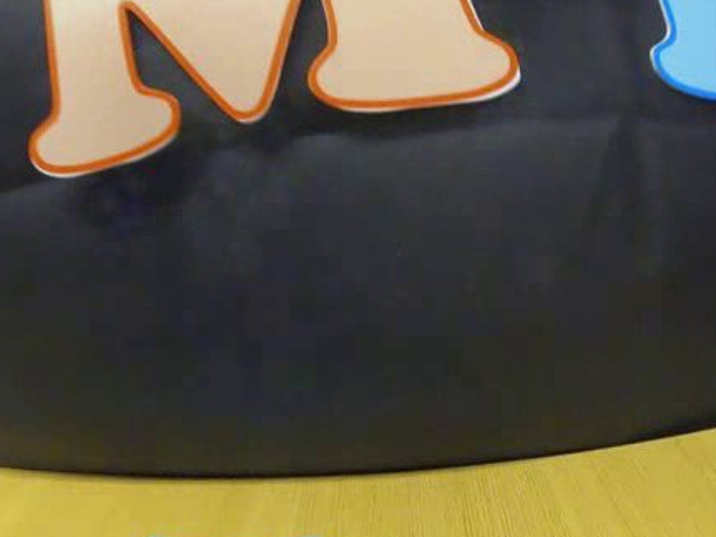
Does point <417, 77> sit beyond the 20 cm mark from the camera? Yes or no?
Answer: Yes.
How far is point <319, 311> from point <206, 172> (centimetres)?
Answer: 14.0 cm.
please estimate depth for point <499, 318>
Use centimetres.
Answer: 38.8 cm.
Give the depth of point <92, 516> relative to the camera. Use centimetres.
Answer: 38.7 cm.
i need the depth for point <615, 344>
Use centimetres.
Answer: 39.5 cm.
Tell me the distance from the camera to point <206, 172>. Use centimetres.
Answer: 35.5 cm.
How far into the scene is point <173, 150>, counting from the camera (centimetres)?
Answer: 34.9 cm.
